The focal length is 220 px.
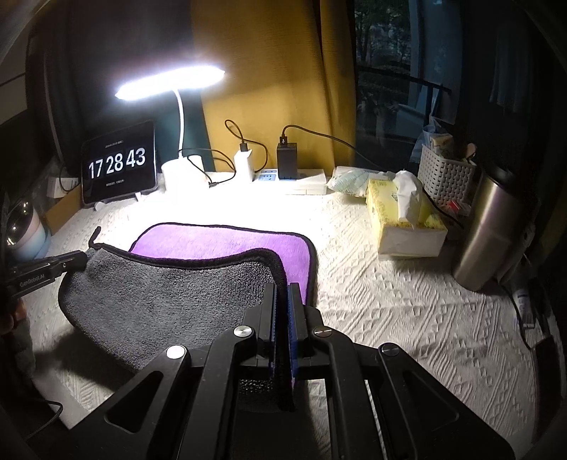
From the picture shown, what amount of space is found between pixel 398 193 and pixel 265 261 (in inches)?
8.35

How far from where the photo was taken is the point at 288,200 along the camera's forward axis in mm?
412

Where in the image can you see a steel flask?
[490, 226]

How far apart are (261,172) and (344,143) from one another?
0.616 feet

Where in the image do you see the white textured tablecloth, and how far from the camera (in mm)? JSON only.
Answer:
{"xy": [389, 304], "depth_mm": 223}

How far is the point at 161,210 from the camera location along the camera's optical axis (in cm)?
40.2

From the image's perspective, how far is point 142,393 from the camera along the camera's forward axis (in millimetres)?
44

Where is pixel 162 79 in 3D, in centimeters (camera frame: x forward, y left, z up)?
(20.3, 15.5, 19.9)

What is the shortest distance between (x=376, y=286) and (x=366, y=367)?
20.7 cm

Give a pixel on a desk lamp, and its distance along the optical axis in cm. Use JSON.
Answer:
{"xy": [169, 79], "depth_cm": 21.2}

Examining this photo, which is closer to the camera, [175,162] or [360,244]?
[360,244]

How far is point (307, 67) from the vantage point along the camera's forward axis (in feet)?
0.985

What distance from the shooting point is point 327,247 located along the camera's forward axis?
0.307 meters

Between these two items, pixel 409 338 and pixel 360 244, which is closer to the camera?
pixel 409 338

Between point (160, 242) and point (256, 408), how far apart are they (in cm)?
30.3

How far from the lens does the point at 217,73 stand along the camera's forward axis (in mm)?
237

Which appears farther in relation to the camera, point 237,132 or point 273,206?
point 237,132

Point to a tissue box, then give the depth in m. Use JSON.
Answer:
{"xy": [403, 219], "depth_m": 0.222}

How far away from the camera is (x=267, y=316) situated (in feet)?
0.280

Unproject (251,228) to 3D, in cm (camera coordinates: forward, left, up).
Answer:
(35.0, 4.6, 0.5)

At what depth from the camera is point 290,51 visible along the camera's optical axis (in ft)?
0.928
